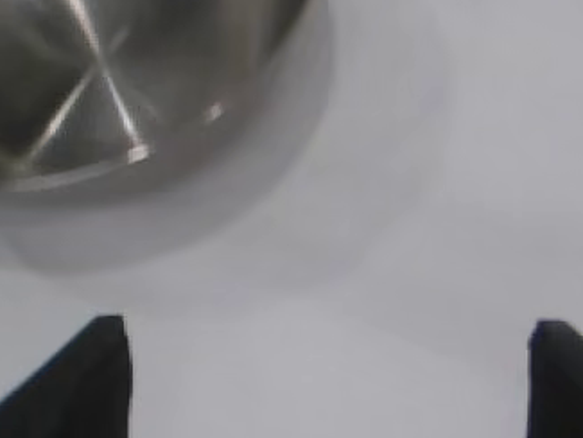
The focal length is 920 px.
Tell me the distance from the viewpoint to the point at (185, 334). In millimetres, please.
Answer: About 351 millimetres from the camera.
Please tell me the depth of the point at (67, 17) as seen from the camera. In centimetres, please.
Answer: The depth is 40.8 centimetres.
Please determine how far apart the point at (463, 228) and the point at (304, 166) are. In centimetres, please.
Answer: Around 7.0 centimetres, point to point.
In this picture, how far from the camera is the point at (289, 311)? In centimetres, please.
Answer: Depth: 35.2 centimetres.
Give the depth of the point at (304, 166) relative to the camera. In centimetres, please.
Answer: About 38.0 centimetres from the camera.
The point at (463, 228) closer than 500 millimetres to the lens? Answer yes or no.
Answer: Yes
